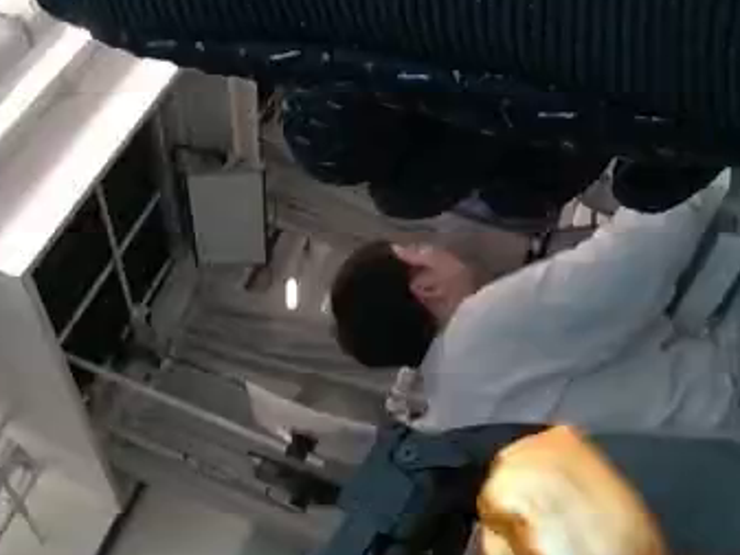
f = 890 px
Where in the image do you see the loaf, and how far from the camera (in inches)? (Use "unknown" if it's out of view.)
(565, 529), 10.3 inches
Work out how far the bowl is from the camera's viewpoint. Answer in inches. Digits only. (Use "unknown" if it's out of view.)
unknown
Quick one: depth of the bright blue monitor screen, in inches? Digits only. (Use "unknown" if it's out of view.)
unknown
